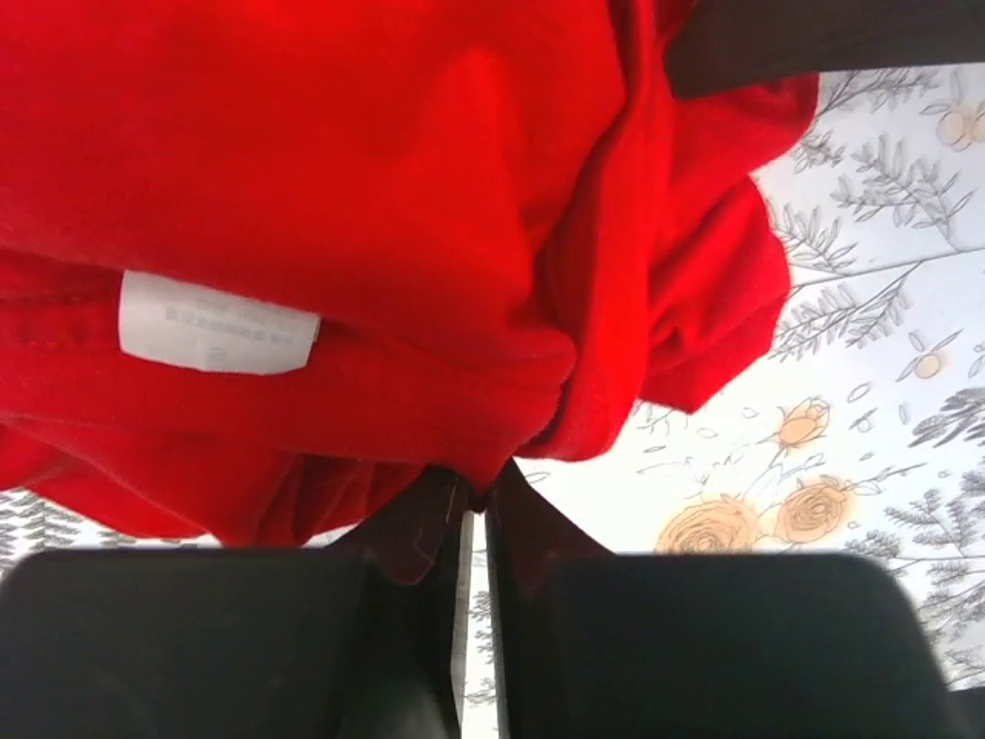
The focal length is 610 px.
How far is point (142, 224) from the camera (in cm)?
9.0
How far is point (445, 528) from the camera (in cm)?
8.7
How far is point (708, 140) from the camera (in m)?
0.14
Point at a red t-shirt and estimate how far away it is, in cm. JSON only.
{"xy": [340, 185], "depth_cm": 9.7}
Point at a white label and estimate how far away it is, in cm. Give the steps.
Pixel: (217, 324)
Edge pixels: (118, 310), (308, 355)
Size in pixels = sqrt((308 - 118)**2 + (355 - 310)**2) = 195 px
Actual size ~ 3.1 cm
Depth = focal length * actual size / size in pixels = 610 * 3.1 / 195 = 9.7 cm
